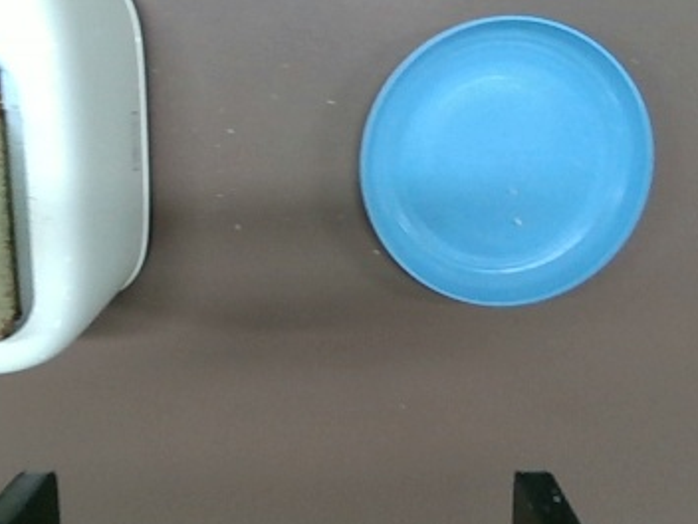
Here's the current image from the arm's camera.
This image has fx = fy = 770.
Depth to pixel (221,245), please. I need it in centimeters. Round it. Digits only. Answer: 55
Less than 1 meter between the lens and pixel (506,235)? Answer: yep
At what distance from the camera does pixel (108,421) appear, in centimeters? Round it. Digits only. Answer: 59
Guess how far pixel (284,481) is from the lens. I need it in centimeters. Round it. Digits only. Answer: 61
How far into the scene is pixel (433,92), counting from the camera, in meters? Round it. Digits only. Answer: 0.52
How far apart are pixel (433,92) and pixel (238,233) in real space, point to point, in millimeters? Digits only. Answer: 169
